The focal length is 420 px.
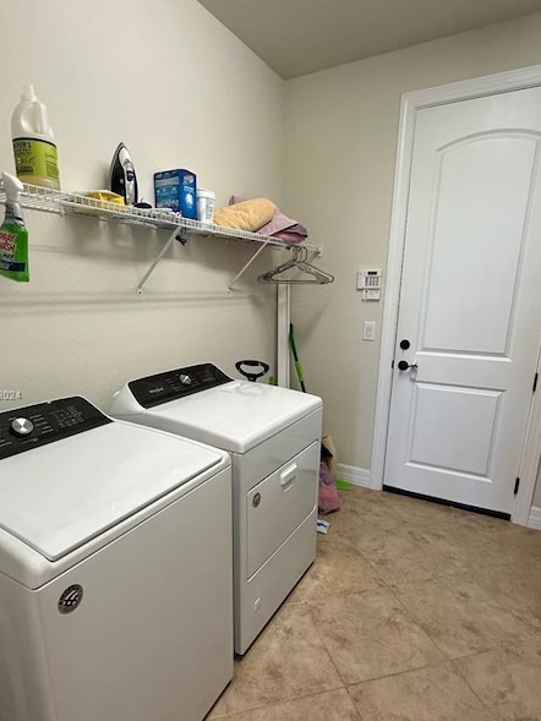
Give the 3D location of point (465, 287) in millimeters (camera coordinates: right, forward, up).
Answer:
(1085, 2475, 395)

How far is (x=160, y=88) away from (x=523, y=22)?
175 centimetres

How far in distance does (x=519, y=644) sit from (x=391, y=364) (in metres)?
1.56

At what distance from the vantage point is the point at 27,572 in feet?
2.26

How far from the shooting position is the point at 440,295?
2541 mm

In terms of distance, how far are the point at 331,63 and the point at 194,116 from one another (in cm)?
105

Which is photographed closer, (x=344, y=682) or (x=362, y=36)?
(x=344, y=682)

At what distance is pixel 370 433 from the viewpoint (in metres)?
2.83

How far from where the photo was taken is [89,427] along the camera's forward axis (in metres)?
1.34

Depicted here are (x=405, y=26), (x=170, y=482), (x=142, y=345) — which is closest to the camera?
(x=170, y=482)

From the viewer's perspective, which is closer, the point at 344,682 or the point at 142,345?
the point at 344,682

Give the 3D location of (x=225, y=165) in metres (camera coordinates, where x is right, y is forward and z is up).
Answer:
(-0.24, 2.34, 1.01)

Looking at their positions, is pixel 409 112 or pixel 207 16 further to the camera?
pixel 409 112

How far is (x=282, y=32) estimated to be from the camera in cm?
231

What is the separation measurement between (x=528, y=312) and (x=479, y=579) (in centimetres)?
138

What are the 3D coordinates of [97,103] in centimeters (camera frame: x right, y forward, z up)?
(-64, 161, 92)

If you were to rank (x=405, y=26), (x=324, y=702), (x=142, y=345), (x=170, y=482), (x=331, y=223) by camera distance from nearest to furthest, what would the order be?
(x=170, y=482)
(x=324, y=702)
(x=142, y=345)
(x=405, y=26)
(x=331, y=223)

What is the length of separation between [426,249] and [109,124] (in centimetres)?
176

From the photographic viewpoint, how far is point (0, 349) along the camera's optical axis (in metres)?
1.33

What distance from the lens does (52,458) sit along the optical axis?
1095mm

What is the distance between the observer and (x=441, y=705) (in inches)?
52.8

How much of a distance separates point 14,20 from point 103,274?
77cm

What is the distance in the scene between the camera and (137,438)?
1.26 m
